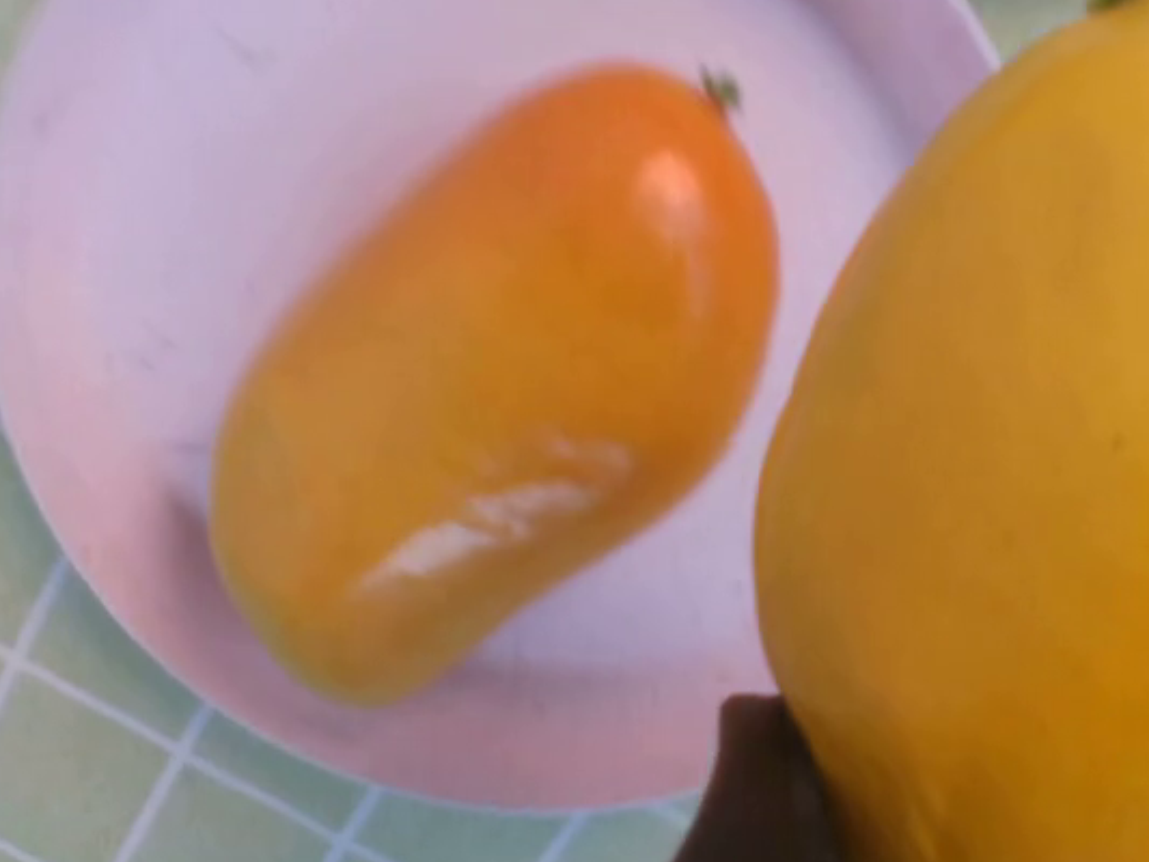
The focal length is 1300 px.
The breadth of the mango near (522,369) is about 6.2 cm.
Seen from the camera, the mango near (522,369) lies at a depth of 18.7 cm.
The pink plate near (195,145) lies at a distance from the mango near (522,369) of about 9.0 cm.
